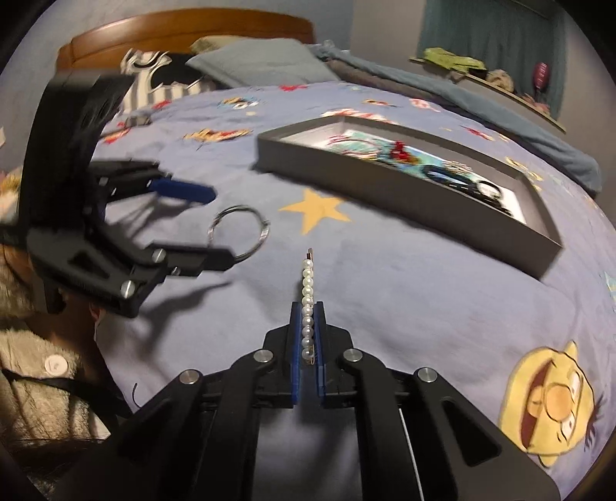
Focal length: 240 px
In this picture, how far from the camera is the pearl hair clip at (307, 293)? Spell it out.
Answer: twelve centimetres
Say the depth of the spot at (228, 69). Spell it out.
Answer: sixty-seven centimetres
What distance separates the spot at (204, 226) from the camera? Spell it out.
Answer: eighteen centimetres
In this picture, how far from the camera is the spot at (388, 203)? Spell it out.
Answer: seventeen centimetres
Of the two, the spot at (371, 57) and the spot at (370, 74), which one is farther back?
Answer: the spot at (371, 57)
